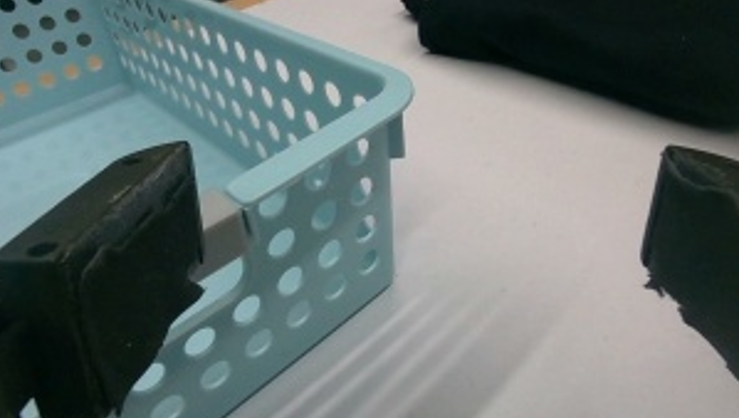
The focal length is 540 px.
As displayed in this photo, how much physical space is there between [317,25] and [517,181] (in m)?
0.247

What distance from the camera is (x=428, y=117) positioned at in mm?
300

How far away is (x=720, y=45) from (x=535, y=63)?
95 millimetres

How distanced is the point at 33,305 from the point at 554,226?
0.645 feet

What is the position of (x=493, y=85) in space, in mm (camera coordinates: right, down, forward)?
(75, -75, 321)

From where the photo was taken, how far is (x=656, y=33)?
271 millimetres

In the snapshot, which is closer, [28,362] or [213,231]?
[28,362]

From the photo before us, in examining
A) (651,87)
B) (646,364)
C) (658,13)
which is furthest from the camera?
(658,13)

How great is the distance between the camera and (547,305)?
0.630ft

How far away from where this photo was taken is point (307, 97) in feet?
0.655

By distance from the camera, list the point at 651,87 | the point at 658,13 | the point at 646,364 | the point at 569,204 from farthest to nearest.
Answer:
1. the point at 658,13
2. the point at 651,87
3. the point at 569,204
4. the point at 646,364

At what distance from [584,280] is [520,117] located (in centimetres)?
11.9

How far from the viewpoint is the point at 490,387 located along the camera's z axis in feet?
0.558

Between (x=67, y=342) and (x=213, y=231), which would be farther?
(x=213, y=231)

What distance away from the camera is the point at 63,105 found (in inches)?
13.68

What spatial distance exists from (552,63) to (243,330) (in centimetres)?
23.6

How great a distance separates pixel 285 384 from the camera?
179mm

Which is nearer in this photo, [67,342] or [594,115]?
[67,342]

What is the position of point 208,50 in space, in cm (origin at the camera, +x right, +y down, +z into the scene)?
(-7.4, -7.3, 24.8)

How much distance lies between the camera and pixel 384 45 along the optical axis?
15.01 inches

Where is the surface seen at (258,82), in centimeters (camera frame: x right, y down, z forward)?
(-4.6, -5.3, 22.6)

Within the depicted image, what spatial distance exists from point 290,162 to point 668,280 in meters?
0.084

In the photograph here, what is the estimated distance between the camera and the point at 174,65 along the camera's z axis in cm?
29.1
